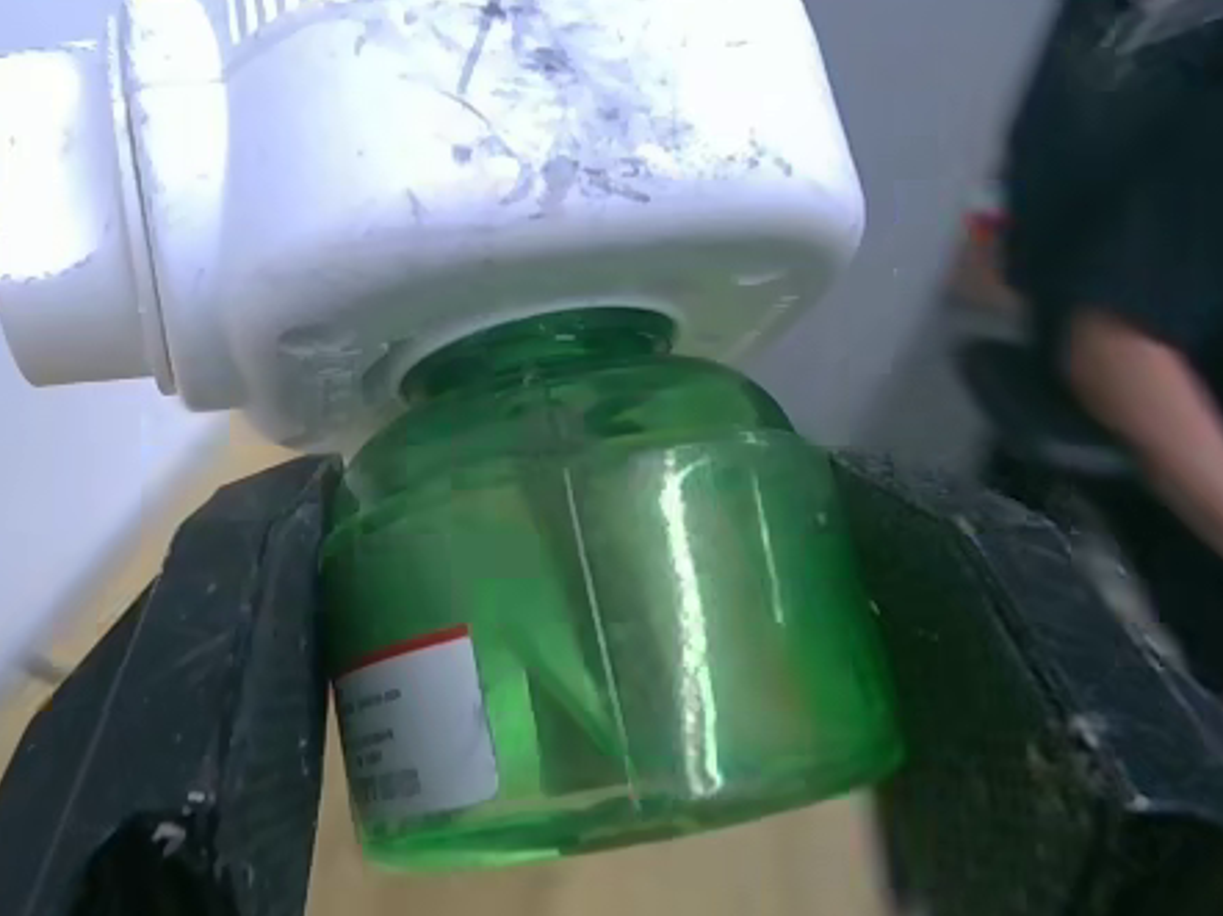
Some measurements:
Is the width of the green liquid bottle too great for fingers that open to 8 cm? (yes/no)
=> no
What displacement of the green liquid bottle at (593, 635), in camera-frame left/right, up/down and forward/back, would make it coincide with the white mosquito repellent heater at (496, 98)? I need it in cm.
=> left: 0.7 cm, then up: 3.8 cm, then forward: 0.4 cm
